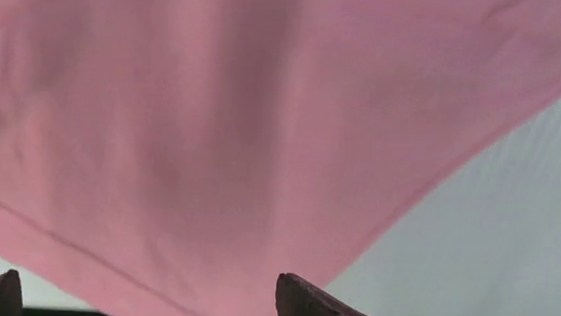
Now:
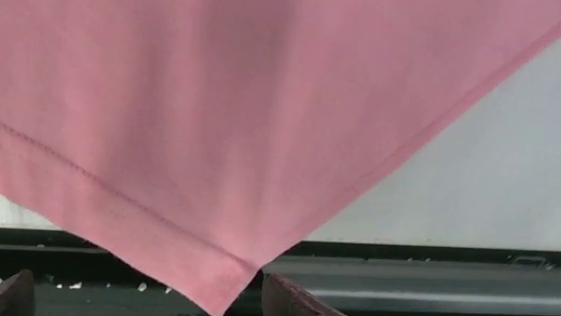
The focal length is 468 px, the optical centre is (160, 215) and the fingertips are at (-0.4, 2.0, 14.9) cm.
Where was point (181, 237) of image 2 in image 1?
out of view
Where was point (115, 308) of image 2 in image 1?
out of view
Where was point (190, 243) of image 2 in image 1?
out of view
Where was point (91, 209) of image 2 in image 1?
[118, 295]
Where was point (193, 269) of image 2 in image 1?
out of view
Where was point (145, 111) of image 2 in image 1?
[157, 226]
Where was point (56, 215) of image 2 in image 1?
[90, 297]
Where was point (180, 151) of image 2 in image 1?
[185, 253]
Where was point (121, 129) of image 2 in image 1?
[140, 239]
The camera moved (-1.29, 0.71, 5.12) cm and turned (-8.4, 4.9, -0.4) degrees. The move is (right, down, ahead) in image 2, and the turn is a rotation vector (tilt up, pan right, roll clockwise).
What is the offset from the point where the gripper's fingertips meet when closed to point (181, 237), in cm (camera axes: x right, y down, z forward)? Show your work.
Match in image 1: out of view, so can't triangulate
Depth ≈ 16.4 cm
Right of the camera = (x − centre x) × depth / focal length = (181 − 160) × 16.4 / 468 = 0.7 cm
Down from the camera = (y − centre y) × depth / focal length = (237 − 215) × 16.4 / 468 = 0.8 cm
Offset = (right, down, depth) − fingertips = (0.7, 0.8, 16.4) − (-0.4, 2.0, 14.9) = (1.1, -1.2, 1.5) cm
Between the fingers? no
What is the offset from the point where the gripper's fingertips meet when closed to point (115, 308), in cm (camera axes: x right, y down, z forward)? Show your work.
Match in image 1: out of view, so can't triangulate
Depth ≈ 18.6 cm
Right of the camera = (x − centre x) × depth / focal length = (115 − 160) × 18.6 / 468 = -1.8 cm
Down from the camera = (y − centre y) × depth / focal length = (308 − 215) × 18.6 / 468 = 3.7 cm
Offset = (right, down, depth) − fingertips = (-1.8, 3.7, 18.6) − (-0.4, 2.0, 14.9) = (-1.4, 1.7, 3.7) cm
Between the fingers? no
